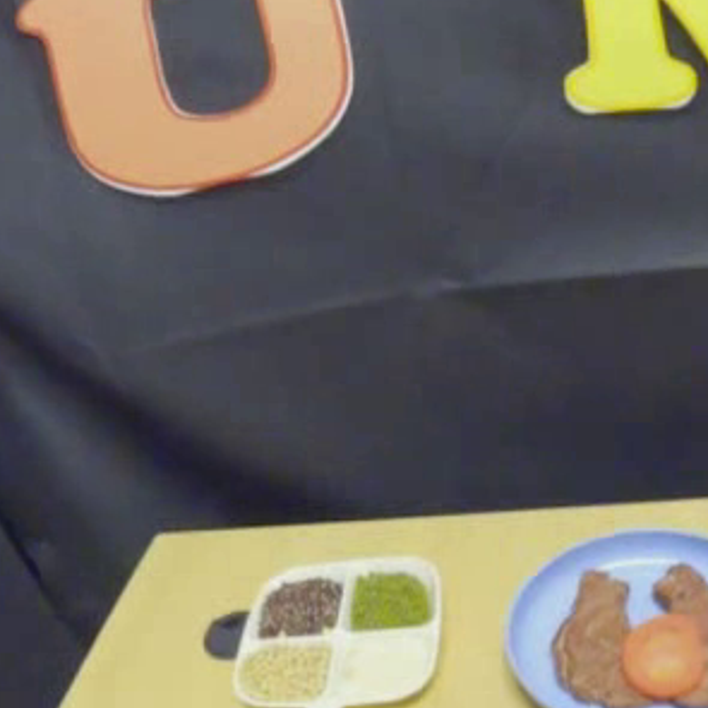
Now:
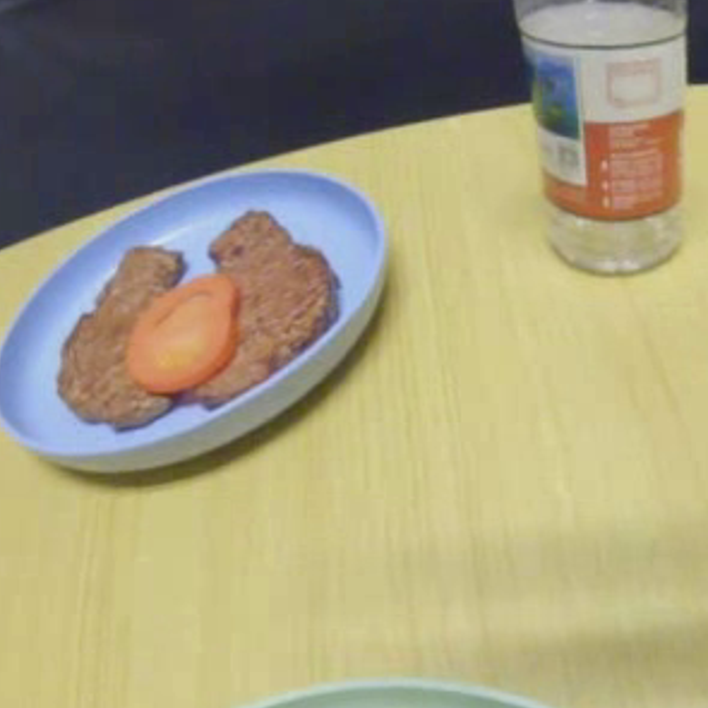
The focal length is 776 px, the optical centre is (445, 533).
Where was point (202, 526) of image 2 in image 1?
out of view
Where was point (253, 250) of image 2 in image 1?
[692, 598]
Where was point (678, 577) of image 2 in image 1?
out of view
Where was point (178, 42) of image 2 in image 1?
[591, 370]
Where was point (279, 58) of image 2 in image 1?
[661, 402]
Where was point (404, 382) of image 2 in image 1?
out of view
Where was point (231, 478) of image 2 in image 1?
out of view
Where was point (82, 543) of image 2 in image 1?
out of view
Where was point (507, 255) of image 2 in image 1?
out of view
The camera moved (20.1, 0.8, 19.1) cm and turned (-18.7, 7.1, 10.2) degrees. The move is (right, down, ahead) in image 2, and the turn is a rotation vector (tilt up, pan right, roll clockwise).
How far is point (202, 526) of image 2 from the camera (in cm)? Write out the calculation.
In image 1: out of view, so can't triangulate
Estimated depth: about 29.3 cm
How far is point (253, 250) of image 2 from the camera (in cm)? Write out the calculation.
In image 1: (692, 598)
Lens distortion: too large to triangulate
Estimated depth: about 35.6 cm
